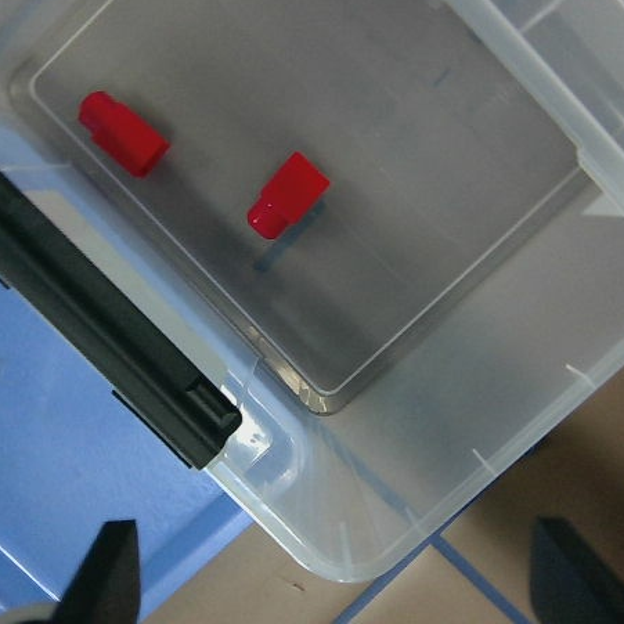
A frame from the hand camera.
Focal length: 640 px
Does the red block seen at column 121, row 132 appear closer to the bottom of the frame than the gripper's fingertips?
No.
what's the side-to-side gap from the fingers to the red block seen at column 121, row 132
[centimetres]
Left 12.1 cm.
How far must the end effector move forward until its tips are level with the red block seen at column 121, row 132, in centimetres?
27.0 cm.
